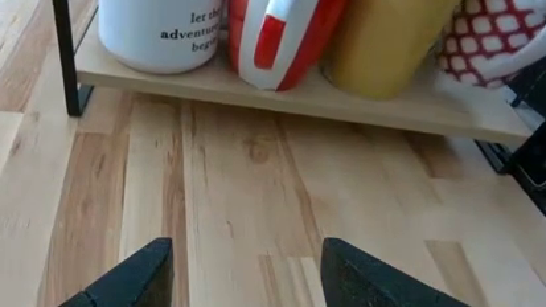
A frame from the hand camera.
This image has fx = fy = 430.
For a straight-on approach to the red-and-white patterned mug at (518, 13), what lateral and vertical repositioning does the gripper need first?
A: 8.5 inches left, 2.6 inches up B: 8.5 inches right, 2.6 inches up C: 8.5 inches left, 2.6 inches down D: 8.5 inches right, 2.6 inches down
B
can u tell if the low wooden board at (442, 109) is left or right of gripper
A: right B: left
A
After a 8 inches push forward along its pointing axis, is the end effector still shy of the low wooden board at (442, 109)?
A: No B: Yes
B
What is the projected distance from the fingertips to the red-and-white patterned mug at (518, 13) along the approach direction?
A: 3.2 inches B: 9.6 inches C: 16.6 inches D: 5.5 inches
B
